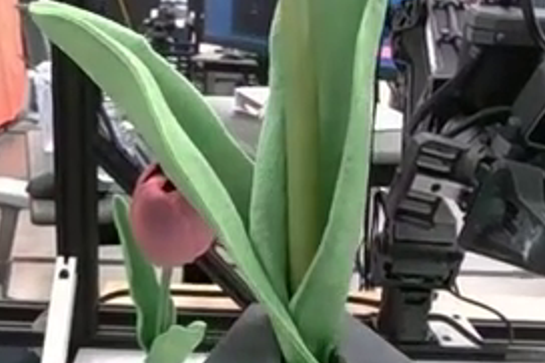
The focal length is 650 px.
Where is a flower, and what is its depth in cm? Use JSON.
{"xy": [173, 231], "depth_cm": 22.5}
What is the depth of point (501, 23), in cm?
43.6
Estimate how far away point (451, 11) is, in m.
0.608
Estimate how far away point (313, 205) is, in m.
0.096
